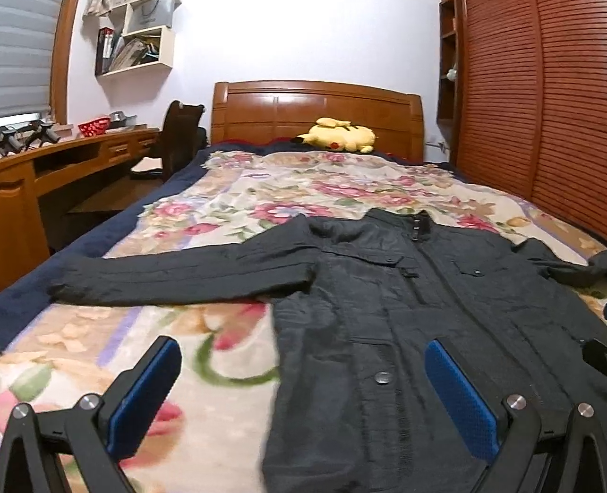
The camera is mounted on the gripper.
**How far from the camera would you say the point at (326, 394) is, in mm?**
approximately 225 mm

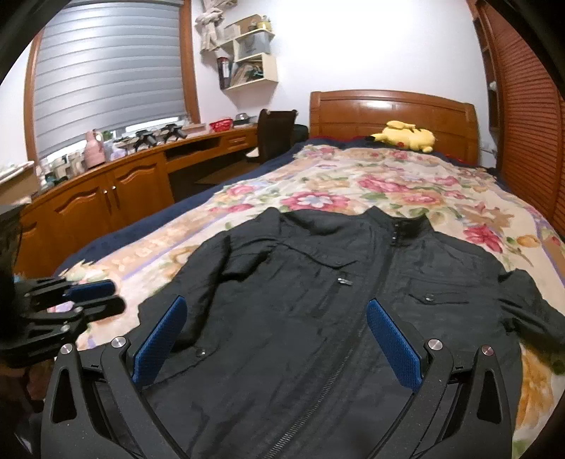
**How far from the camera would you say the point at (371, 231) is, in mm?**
approximately 435 mm

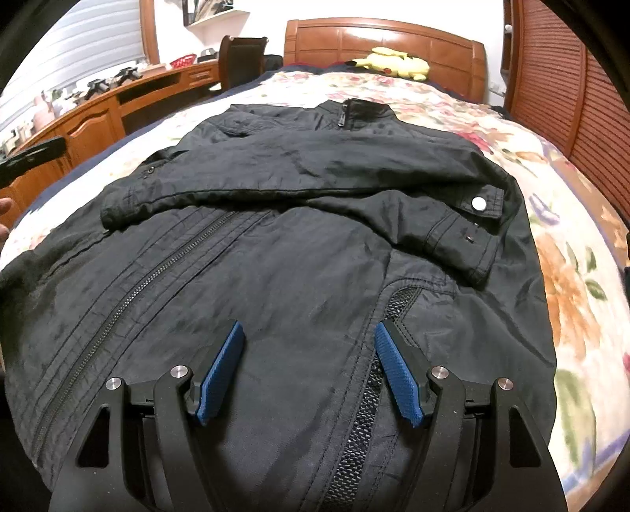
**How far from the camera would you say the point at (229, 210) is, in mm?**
approximately 197 mm

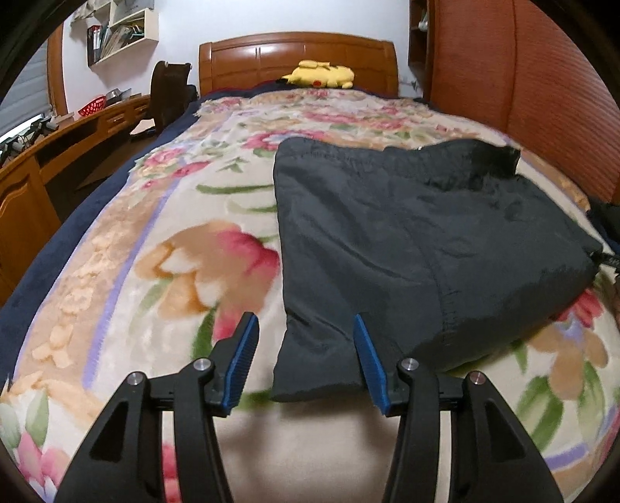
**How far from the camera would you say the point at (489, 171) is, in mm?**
approximately 256 mm

